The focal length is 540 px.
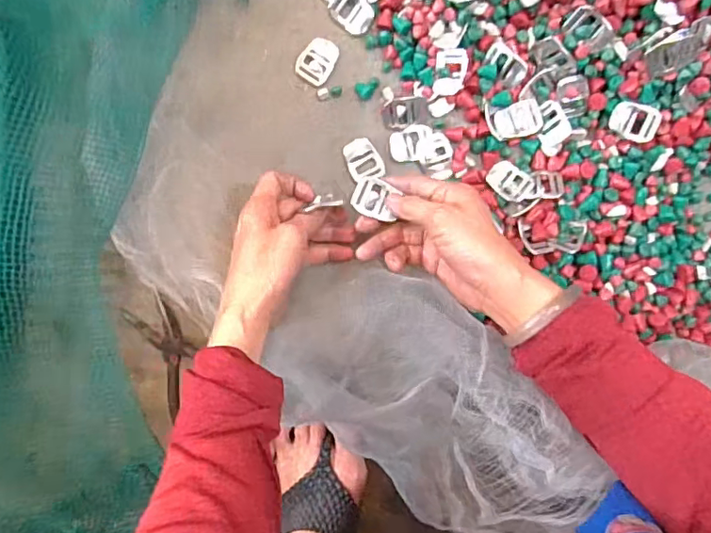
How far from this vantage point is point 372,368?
40.3cm

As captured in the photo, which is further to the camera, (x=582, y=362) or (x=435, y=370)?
(x=435, y=370)

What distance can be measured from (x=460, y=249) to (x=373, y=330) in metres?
0.09

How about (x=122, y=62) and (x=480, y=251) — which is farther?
(x=122, y=62)

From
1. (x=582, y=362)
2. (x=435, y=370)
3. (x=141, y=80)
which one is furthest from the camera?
(x=141, y=80)

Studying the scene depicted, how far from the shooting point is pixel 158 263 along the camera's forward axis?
1.448 ft

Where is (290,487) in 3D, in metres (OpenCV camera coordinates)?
(-0.054, 0.188, 0.472)

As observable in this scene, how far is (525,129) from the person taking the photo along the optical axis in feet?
1.53

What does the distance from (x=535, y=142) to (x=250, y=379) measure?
315mm

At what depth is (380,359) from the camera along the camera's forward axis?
399 mm

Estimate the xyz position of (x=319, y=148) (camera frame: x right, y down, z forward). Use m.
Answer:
(-0.031, -0.105, 0.480)

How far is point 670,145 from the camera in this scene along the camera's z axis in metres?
0.46

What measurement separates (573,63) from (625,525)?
0.35 m

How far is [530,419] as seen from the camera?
1.199ft

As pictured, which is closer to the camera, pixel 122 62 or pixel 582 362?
pixel 582 362

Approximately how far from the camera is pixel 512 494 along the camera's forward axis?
365mm

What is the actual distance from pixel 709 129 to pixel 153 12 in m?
0.48

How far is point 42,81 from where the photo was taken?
1.523 feet

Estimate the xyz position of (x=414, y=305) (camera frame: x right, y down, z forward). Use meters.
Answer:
(0.042, 0.027, 0.382)

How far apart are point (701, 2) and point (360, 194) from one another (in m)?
0.31

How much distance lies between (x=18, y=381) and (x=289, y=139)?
1.026 feet

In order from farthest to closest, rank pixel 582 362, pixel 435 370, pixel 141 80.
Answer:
1. pixel 141 80
2. pixel 435 370
3. pixel 582 362

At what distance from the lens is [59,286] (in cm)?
49.4
